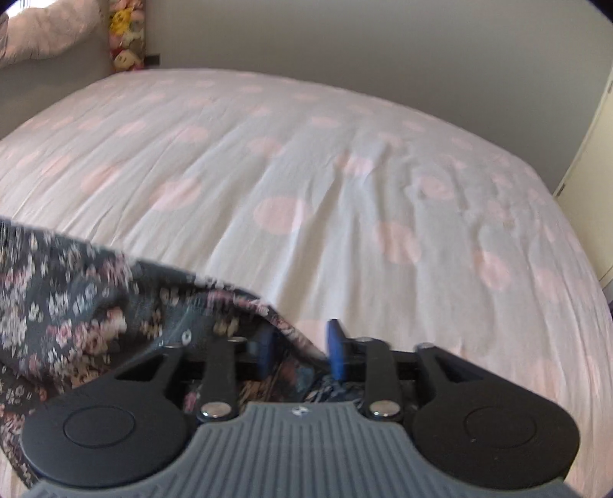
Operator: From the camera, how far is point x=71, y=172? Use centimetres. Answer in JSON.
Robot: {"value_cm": 35.7}
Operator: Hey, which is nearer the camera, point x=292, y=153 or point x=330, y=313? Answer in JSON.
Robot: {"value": "point x=330, y=313"}
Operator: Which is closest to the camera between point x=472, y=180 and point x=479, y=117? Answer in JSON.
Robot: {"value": "point x=472, y=180"}
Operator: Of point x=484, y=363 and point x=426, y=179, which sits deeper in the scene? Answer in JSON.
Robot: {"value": "point x=426, y=179"}
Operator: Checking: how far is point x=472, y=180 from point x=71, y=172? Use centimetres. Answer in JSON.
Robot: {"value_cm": 76.1}
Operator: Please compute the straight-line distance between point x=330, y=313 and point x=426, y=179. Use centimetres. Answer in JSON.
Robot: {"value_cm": 33.3}
